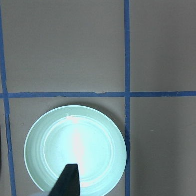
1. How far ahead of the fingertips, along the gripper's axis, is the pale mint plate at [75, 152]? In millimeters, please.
293
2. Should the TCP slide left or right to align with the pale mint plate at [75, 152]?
left
